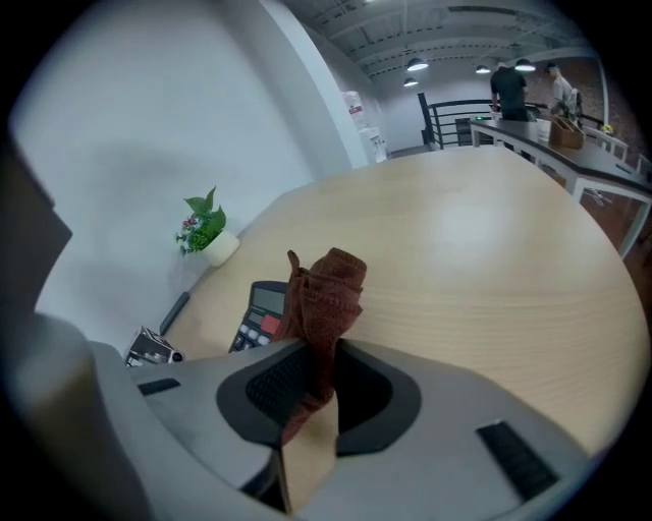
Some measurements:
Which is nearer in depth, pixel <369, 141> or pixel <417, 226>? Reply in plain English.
That would be pixel <417, 226>.
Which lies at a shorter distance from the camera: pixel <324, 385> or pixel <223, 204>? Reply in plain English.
Looks like pixel <324, 385>.
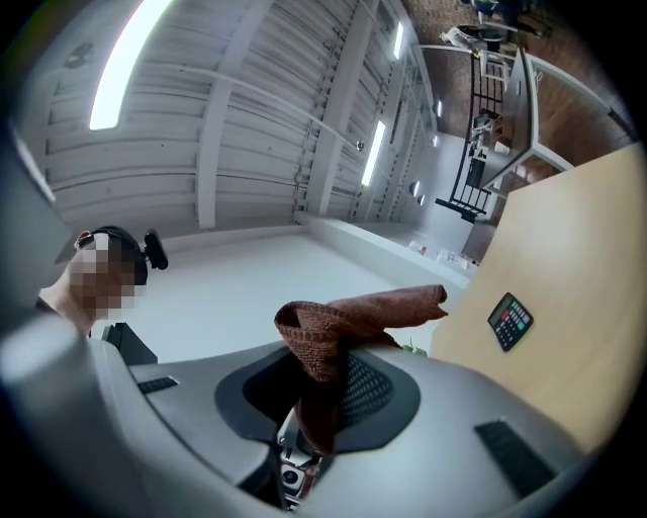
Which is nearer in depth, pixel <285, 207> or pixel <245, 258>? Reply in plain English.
That would be pixel <245, 258>.
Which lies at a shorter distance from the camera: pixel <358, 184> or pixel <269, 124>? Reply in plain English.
Looks like pixel <269, 124>.
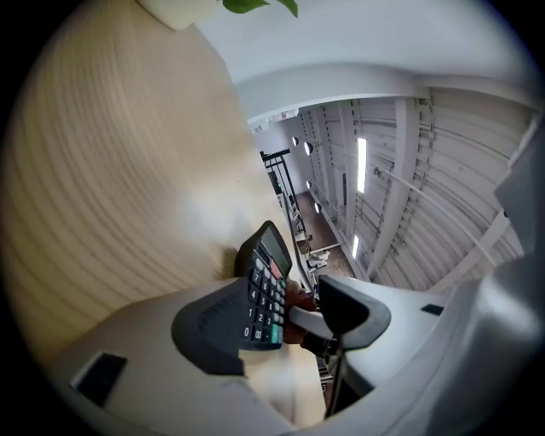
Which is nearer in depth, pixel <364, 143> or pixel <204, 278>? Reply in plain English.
That would be pixel <204, 278>.
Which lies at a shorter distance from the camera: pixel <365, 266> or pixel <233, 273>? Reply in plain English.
Looks like pixel <233, 273>.
